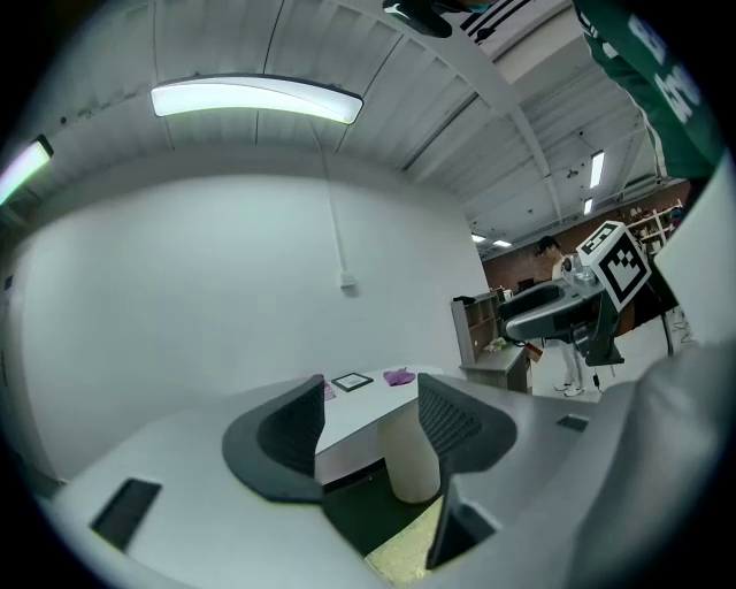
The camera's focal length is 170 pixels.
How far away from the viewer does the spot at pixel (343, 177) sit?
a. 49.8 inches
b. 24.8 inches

a

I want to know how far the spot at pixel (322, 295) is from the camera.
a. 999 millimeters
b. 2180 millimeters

a

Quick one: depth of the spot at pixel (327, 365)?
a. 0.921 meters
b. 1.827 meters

a

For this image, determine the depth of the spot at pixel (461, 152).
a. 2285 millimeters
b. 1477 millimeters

b

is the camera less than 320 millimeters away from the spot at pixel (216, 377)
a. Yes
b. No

b

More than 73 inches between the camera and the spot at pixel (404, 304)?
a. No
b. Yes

a

